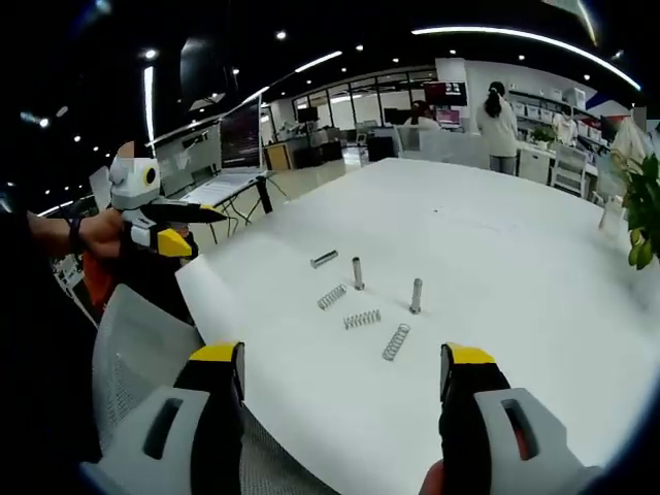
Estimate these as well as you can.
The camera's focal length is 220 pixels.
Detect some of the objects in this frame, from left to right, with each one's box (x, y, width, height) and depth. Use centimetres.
black monitor: [297, 107, 22, 16]; 451.2 cm
metal spring: [318, 285, 28, 25]; 34.3 cm
metal spring: [343, 309, 38, 21]; 30.3 cm
metal bolt: [353, 257, 12, 34]; 34.9 cm
metal spring: [383, 324, 27, 37]; 27.3 cm
black monitor: [384, 108, 26, 17]; 445.6 cm
metal bolt: [409, 278, 14, 37]; 29.0 cm
black monitor: [424, 82, 43, 24]; 228.2 cm

